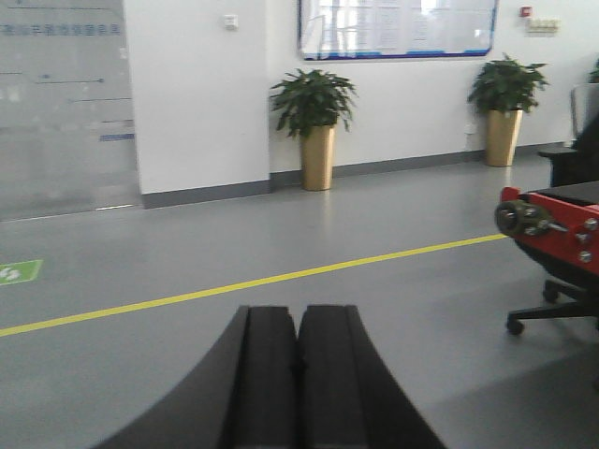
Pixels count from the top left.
(1) Find a potted plant and give the pixel. It may not be in the frame, in which case answer absent.
Solution: (314, 121)
(2) Which object has the greater depth, the point at (153, 91) or the point at (242, 280)?
Solution: the point at (153, 91)
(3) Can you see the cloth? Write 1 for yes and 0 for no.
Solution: 0
(4) From the viewpoint of this shot, is the point at (261, 415) under 0.14 ft away? Write 1 for yes and 0 for no.
Solution: 0
